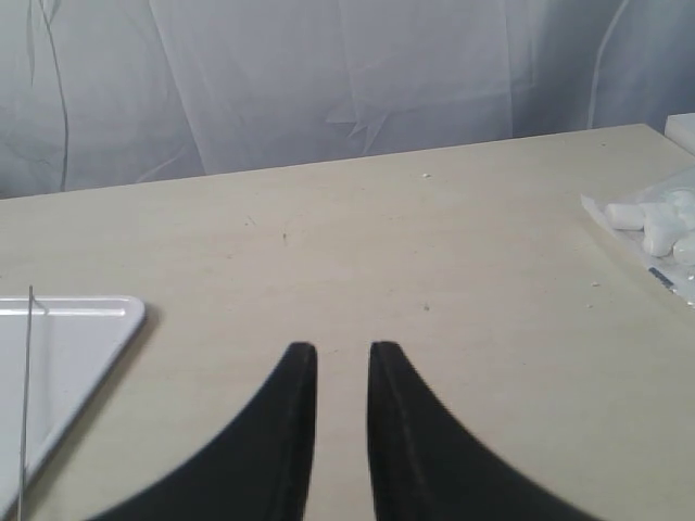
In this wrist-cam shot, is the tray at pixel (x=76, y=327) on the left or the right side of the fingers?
left
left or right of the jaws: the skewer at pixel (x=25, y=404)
left
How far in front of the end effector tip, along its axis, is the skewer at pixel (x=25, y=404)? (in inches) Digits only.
8.5
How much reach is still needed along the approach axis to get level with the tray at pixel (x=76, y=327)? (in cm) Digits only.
29.6
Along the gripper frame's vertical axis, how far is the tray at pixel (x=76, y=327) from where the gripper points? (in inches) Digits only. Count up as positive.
-6.1
